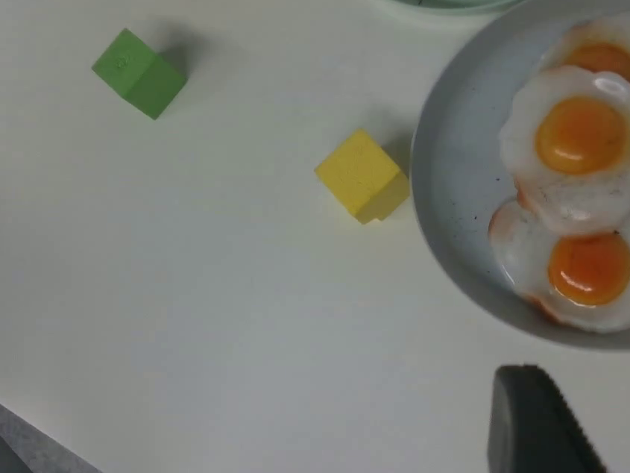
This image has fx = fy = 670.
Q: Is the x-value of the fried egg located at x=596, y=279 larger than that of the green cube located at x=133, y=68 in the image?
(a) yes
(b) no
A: a
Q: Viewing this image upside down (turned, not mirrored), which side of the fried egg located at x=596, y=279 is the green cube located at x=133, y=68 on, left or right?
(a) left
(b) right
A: b
